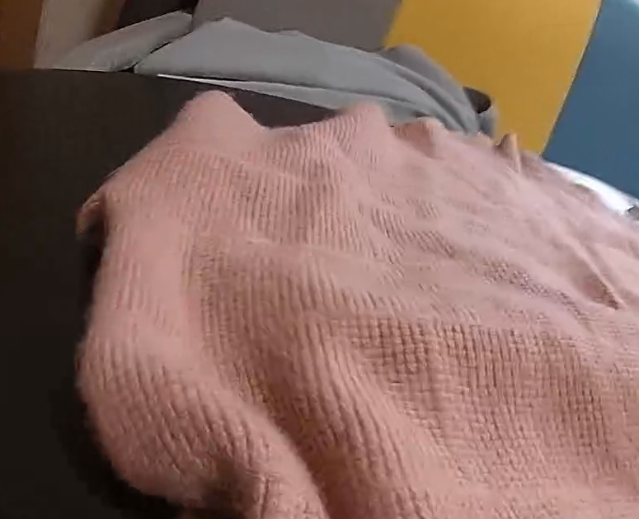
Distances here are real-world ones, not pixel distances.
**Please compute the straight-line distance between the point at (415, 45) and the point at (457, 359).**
Around 909 mm.

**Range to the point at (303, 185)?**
About 239 mm from the camera.

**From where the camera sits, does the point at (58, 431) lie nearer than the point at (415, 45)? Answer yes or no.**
Yes.

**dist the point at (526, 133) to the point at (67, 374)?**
They're about 1014 mm apart.

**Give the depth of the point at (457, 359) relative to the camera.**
The camera is 148 mm from the point at (457, 359).

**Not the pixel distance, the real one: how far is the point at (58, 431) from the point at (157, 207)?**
89 mm or so.

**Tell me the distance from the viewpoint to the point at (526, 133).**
985 mm or so.

